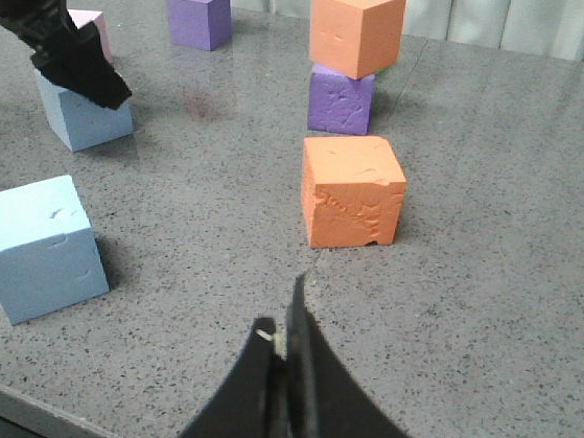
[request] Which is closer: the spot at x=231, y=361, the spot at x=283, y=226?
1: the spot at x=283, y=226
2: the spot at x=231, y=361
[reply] 2
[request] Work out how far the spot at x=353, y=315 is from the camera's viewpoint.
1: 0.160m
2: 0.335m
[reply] 2
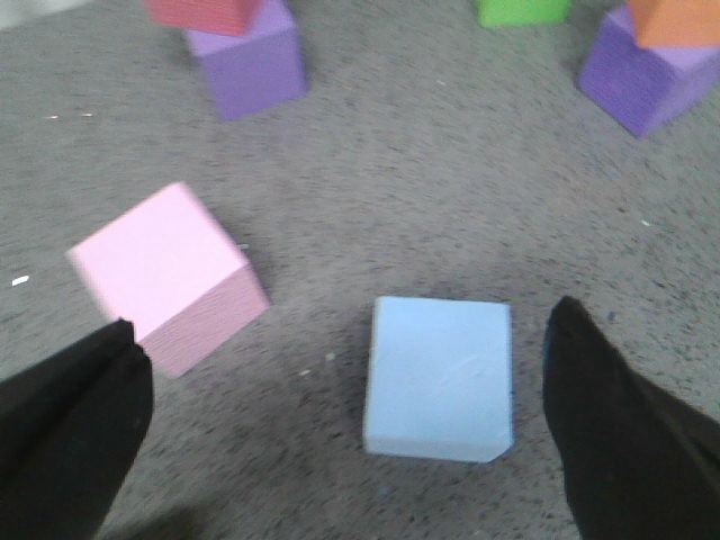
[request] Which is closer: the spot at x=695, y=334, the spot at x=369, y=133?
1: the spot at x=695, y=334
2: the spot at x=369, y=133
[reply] 1
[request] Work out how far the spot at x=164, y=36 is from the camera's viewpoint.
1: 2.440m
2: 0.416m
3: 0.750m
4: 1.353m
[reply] 2
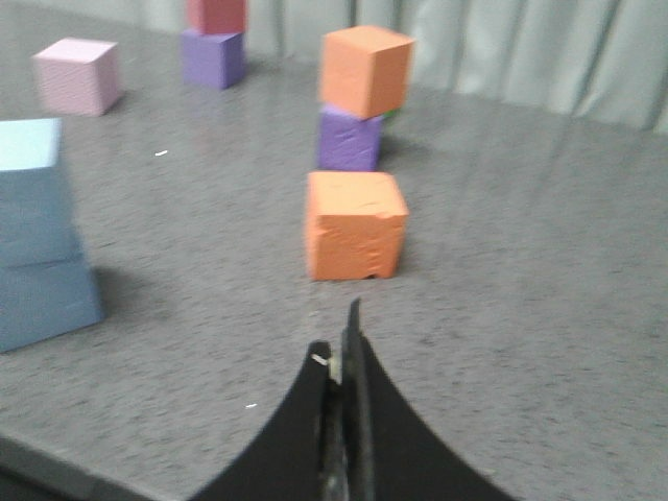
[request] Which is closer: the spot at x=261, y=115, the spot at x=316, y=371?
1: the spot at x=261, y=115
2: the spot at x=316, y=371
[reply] 2
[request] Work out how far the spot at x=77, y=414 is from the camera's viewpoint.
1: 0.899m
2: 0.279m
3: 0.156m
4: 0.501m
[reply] 2
